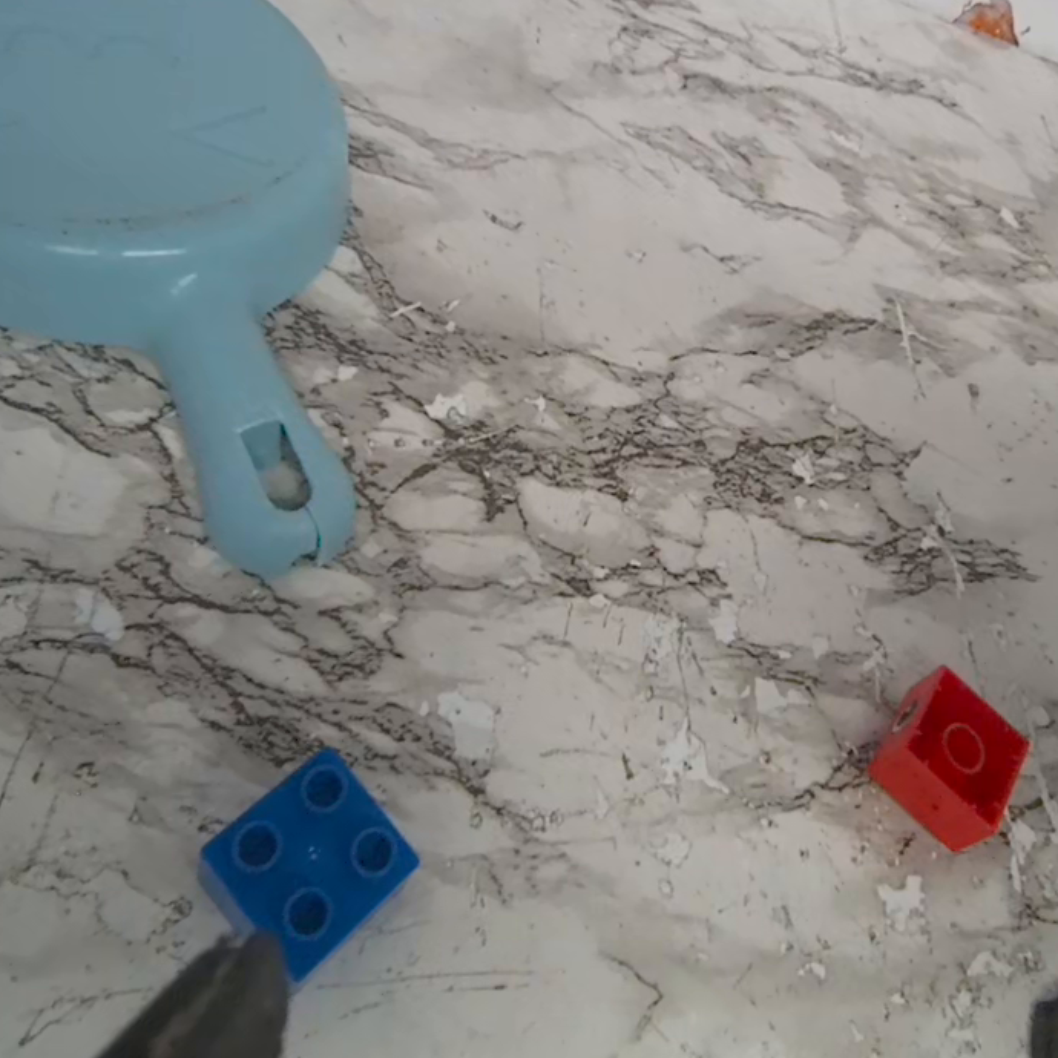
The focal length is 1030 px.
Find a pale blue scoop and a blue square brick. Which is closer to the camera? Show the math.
Pale blue scoop: at (71, 141), depth: about 27.2 cm
Blue square brick: at (316, 857), depth: about 20.8 cm
Depths: 20.8 < 27.2
Answer: blue square brick
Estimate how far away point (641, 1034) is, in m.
0.233
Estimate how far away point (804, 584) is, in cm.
31.7
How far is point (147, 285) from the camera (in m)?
0.265
